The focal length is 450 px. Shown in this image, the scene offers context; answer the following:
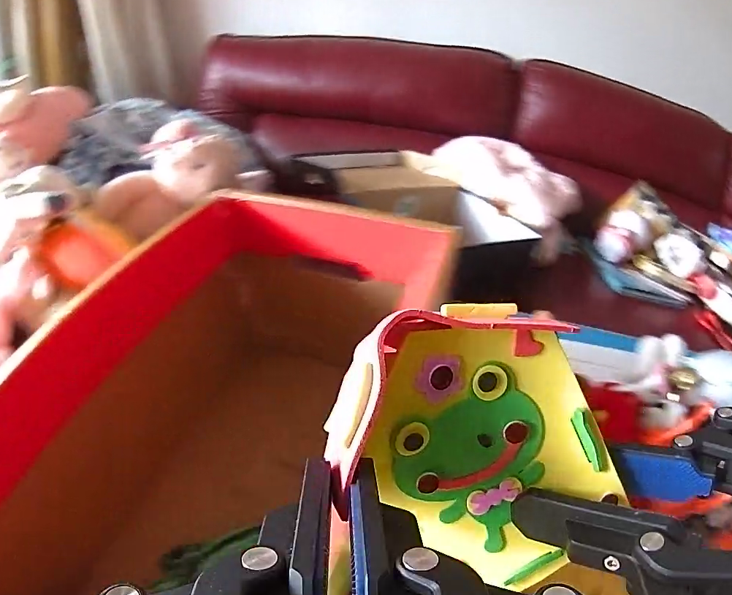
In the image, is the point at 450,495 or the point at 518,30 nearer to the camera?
the point at 450,495

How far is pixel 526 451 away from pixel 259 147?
1231mm

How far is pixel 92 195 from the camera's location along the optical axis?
0.680 m

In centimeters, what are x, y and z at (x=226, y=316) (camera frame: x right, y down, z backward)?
(-15.8, 2.0, -49.3)

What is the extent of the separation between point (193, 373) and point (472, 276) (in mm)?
466

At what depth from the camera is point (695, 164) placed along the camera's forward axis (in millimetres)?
1013

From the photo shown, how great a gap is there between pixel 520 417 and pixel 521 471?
0.016 m

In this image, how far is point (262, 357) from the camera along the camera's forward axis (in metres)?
0.576

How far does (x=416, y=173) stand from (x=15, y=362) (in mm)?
905

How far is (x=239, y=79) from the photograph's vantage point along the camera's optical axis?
1144 millimetres

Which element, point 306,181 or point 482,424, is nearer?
point 482,424

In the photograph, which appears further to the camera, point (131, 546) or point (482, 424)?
point (131, 546)

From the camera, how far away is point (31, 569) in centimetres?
24.3

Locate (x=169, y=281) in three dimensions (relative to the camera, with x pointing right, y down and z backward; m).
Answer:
(-0.184, -0.019, -0.396)

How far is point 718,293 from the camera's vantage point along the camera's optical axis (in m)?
0.820

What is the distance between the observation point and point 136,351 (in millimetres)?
366

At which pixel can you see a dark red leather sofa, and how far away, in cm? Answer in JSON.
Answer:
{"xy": [587, 124], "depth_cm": 105.6}

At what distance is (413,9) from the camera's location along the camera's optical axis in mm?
1140
